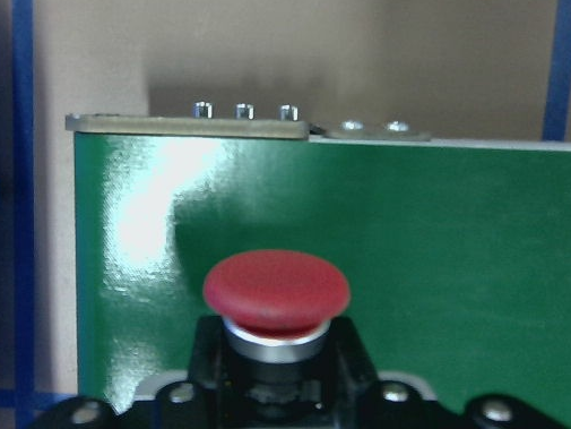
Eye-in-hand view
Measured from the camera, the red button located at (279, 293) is 0.143 metres away.
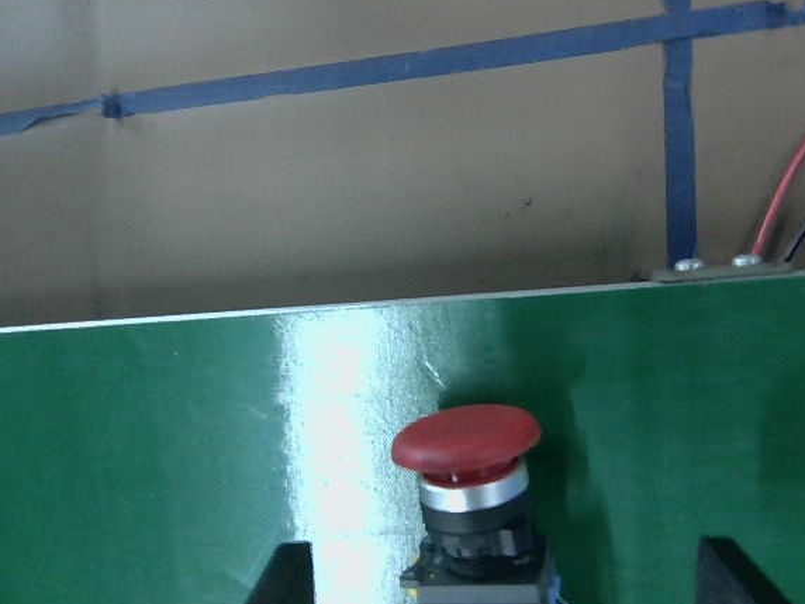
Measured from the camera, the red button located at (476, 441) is 0.167 metres away.
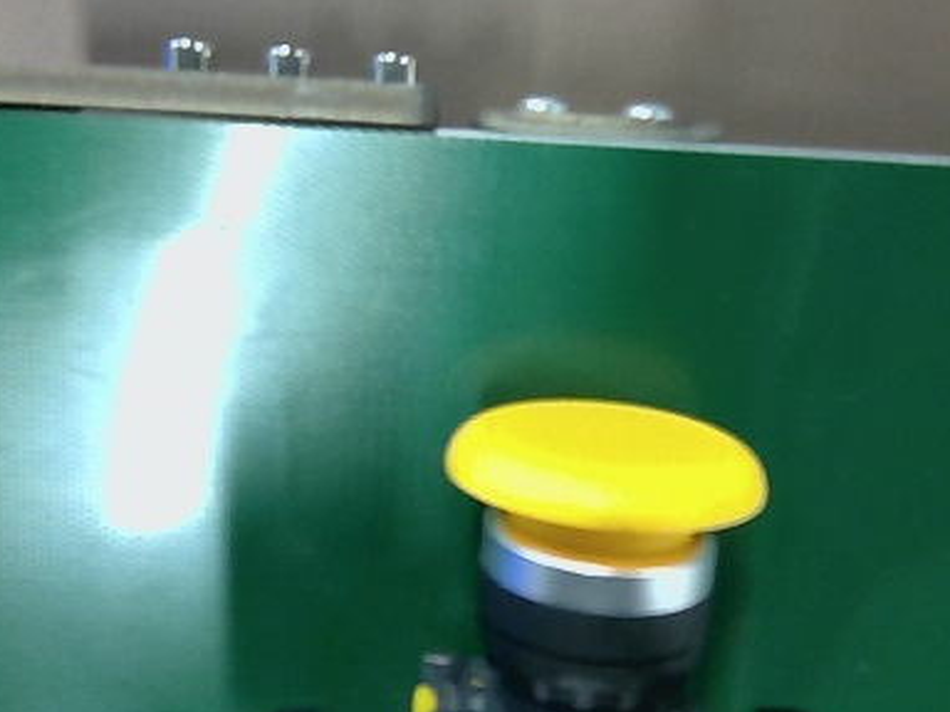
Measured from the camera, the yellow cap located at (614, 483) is 0.149 metres away.
